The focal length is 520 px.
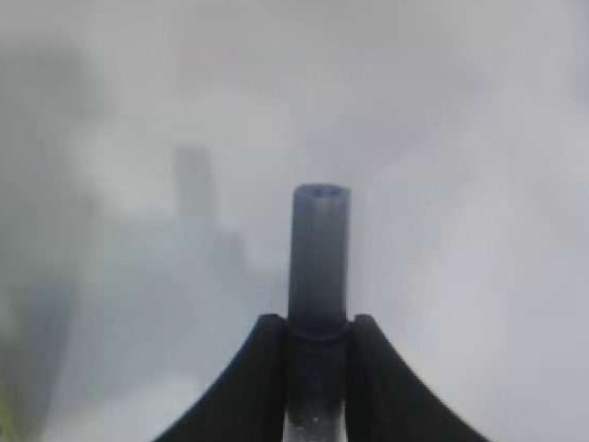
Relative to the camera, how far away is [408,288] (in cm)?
20.3

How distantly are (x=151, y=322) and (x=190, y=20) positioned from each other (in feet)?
0.377

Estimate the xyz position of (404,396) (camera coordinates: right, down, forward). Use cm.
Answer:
(1.8, 2.8, 8.4)

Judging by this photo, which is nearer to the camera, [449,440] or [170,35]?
[449,440]

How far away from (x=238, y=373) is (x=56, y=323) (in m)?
0.130

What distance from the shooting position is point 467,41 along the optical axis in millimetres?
203

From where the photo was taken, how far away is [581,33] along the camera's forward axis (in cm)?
20.6

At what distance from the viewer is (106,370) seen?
0.643ft

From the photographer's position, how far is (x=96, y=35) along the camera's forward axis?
7.68 inches

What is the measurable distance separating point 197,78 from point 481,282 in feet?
0.446

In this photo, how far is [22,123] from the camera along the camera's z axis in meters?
0.194

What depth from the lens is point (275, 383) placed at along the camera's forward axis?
0.094 m

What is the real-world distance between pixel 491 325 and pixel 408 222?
0.172 ft

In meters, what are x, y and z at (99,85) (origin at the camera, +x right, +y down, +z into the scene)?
(-0.073, -0.050, 0.196)

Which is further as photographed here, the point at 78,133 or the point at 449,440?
the point at 78,133

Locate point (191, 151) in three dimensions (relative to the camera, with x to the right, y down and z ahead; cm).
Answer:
(-3.9, -2.7, 19.8)

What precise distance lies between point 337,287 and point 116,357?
12.4 cm

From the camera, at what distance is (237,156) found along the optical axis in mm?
199

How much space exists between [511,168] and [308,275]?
135 mm

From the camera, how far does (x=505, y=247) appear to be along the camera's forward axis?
0.673 ft
